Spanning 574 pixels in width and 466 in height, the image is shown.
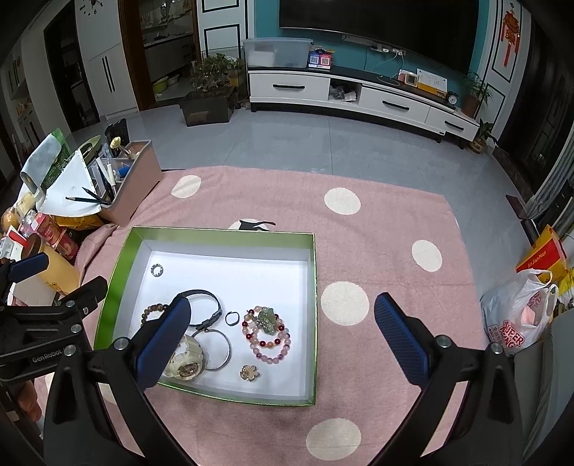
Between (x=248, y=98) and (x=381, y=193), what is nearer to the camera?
(x=381, y=193)

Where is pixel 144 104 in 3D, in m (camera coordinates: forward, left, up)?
(1.850, 1.617, 1.489)

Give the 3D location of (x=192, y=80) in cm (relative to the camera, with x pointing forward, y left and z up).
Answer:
(138.4, 75.0, 126.2)

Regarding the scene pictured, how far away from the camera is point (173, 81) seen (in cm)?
239.2

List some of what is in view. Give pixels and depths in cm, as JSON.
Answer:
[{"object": "green-rimmed tray", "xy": [313, 312], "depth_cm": 23.0}, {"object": "pink polka-dot cloth", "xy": [395, 222], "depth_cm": 38.9}]

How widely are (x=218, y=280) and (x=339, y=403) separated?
0.816ft

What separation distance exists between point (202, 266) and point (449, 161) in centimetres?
191.1

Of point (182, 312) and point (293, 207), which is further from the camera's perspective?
point (293, 207)

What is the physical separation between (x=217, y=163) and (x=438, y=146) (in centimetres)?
178.4

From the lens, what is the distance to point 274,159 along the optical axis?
48.13 inches

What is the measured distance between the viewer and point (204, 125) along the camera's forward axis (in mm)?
1496

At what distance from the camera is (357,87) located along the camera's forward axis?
1.35 metres

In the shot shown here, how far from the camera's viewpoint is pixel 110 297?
225 mm

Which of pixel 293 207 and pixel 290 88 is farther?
pixel 290 88

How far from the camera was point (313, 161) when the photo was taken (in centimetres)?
121.9

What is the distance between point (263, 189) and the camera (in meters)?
0.43

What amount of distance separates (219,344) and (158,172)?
1.315 ft

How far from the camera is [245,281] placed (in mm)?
316
